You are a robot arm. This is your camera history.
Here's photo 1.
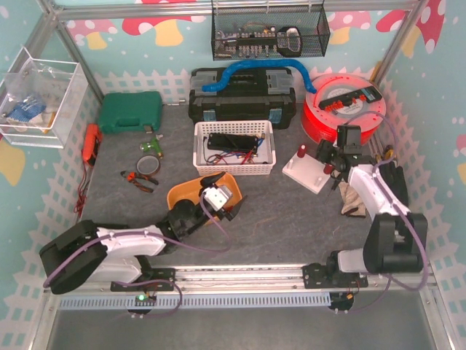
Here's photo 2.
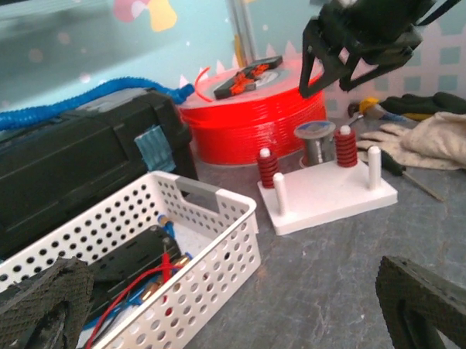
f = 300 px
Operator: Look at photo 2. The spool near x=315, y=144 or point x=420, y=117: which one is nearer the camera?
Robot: the spool near x=315, y=144
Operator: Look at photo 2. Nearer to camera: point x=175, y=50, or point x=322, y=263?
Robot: point x=322, y=263
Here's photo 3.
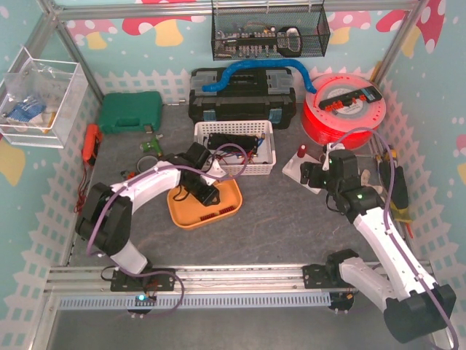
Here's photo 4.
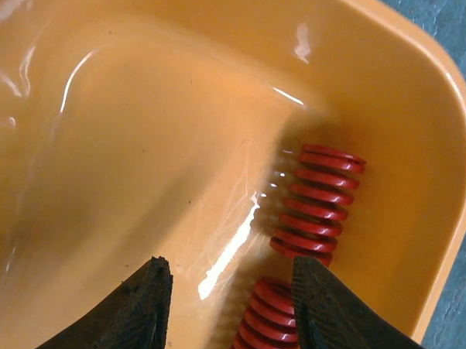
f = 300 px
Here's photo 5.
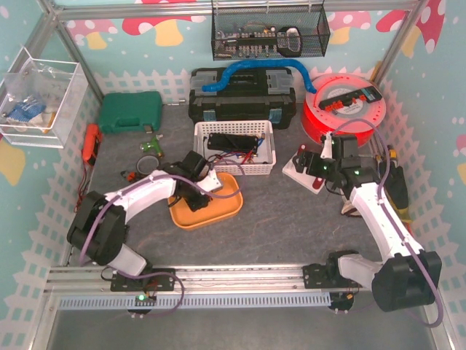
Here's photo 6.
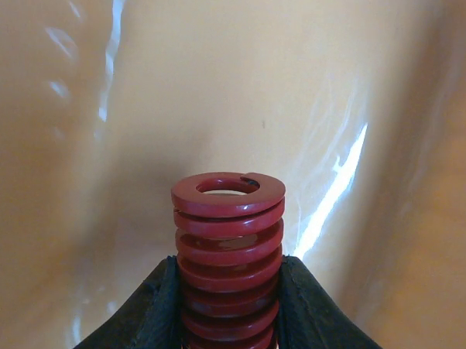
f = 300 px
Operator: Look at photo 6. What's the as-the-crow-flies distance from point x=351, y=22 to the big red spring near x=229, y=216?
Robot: 9.8 cm
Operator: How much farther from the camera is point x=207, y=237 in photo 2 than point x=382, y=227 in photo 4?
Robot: 29.4 cm
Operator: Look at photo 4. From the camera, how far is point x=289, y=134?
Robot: 15.2 cm
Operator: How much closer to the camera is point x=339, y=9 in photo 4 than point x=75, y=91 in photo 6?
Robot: 3.4 cm
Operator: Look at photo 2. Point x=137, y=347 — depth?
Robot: 23.8 cm
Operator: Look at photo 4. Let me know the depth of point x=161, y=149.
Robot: 13.9 cm
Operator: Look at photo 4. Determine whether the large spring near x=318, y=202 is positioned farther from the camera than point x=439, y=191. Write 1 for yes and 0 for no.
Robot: 1
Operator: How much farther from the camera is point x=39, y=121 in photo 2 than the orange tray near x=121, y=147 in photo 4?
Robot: 36.4 cm
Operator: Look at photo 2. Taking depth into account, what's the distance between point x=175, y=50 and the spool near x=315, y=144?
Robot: 42.6 cm
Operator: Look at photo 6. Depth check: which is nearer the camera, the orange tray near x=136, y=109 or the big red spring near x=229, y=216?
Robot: the big red spring
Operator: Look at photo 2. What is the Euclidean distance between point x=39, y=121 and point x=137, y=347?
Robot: 42.4 cm
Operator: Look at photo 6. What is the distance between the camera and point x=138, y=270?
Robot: 13.7 cm
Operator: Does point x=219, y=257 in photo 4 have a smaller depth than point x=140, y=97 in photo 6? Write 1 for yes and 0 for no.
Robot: 0
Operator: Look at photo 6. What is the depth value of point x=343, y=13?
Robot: 12.0 cm
